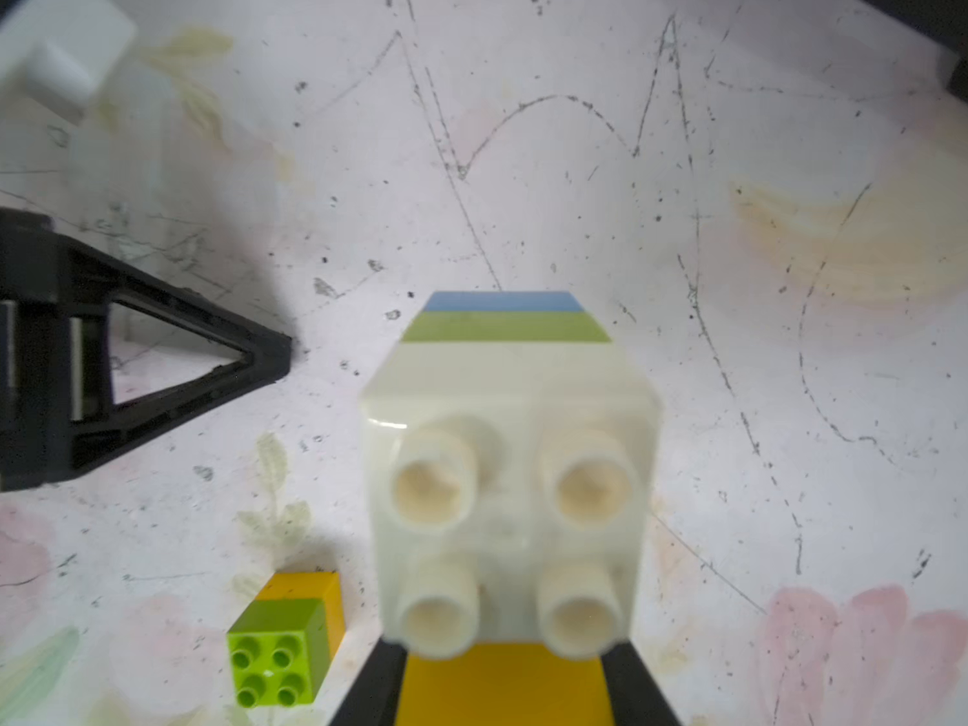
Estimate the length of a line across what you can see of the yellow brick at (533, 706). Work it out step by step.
Physical span ≈ 3.2 cm
Opposite edges: (398, 706), (609, 706)
Apparent span = 609 - 398 = 211 px
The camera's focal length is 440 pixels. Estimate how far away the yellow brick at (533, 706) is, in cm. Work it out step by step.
Distance from the camera = focal length · physical span / apparent span = 440 · 3.2 / 211 = 6.7 cm
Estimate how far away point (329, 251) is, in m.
0.186
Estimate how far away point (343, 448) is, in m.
0.200
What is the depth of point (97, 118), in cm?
17.9
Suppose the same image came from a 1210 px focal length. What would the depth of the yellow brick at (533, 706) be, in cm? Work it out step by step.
Distance from the camera = focal length · physical span / apparent span = 1210 · 3.2 / 211 = 18.4 cm
